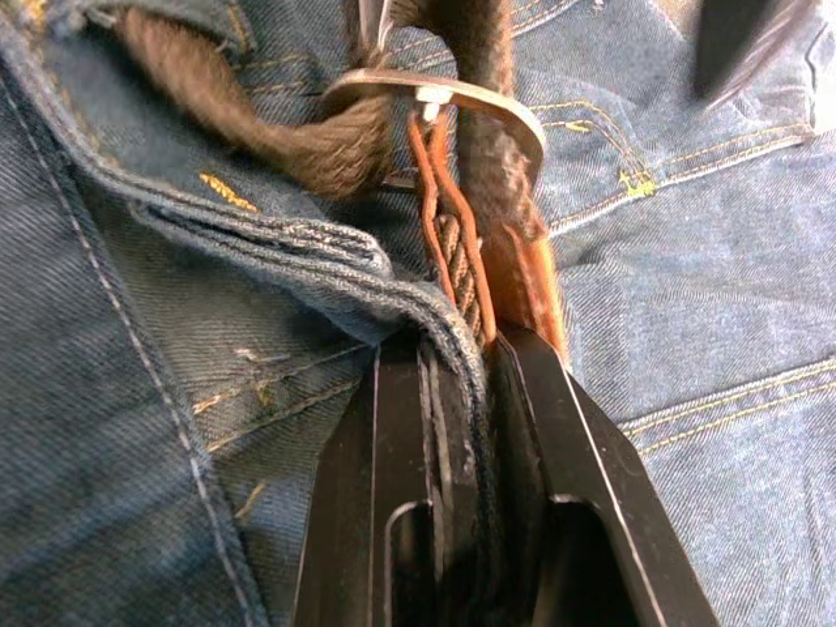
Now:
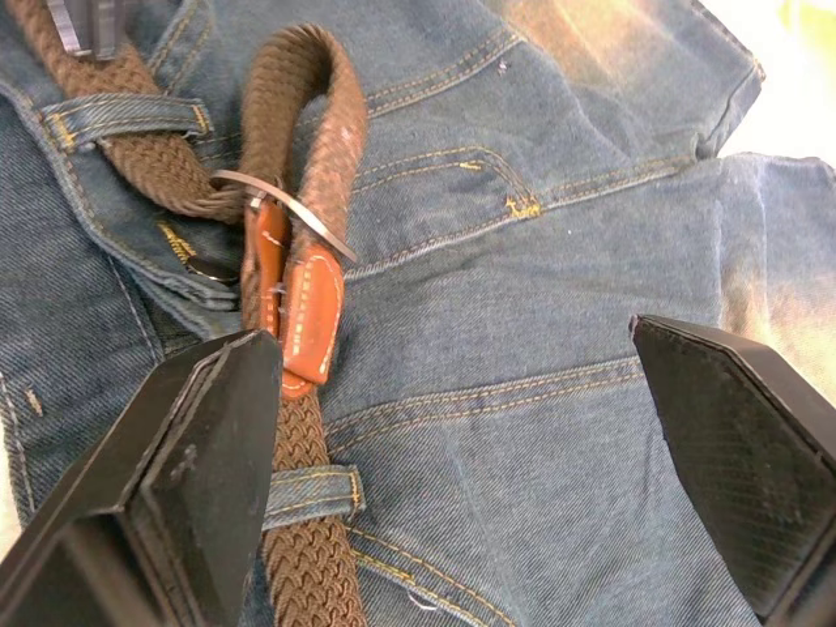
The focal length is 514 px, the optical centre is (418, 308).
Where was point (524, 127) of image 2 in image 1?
[624, 84]
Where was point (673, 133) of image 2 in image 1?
[781, 95]
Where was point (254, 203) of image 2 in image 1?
moved
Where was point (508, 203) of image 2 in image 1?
[622, 177]
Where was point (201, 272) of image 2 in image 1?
moved
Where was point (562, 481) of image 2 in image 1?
[724, 550]
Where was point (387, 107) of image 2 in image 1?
hidden
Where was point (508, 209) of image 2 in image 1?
[623, 185]
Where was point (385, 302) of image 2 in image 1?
hidden
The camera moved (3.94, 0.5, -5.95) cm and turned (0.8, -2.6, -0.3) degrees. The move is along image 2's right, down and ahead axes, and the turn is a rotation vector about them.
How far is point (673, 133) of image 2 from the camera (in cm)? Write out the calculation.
Same point in image 1: (781, 95)
Lens distortion: small
Without the rotation = (781, 95) rotated by (-0.8, 2.6, 0.3) degrees = (816, 98)
Disparity in x = 816 - 673 = 143 px
Pixels from centre = 816 - 418 = 398 px
Depth = (focal length * move right - pixels from centre * move ahead) / disparity = (514 * 3.94 - 398 * (-5.95)) / 143 = (2025.16 - (-2368.1)) / 143 = 4393.26 / 143 = 30.7 cm
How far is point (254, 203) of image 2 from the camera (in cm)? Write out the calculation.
Same point in image 1: it moved, so can't triangulate
Depth by eye ≈ 14.9 cm
